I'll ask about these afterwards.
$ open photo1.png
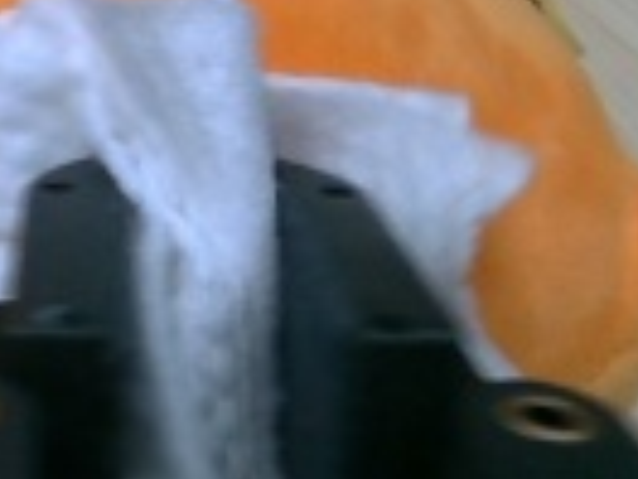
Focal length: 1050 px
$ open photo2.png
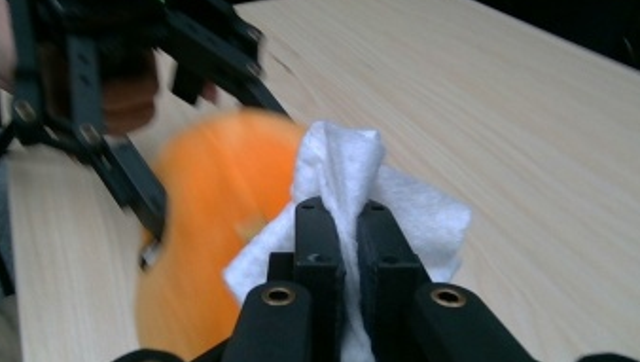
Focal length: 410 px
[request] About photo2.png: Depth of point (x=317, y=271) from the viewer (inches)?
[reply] About 2.8 in
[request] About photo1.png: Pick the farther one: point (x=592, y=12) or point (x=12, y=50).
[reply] Point (x=592, y=12)
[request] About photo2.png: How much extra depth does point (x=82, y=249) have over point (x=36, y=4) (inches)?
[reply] About 3.3 in
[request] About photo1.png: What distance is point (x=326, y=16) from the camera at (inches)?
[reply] About 4.2 in
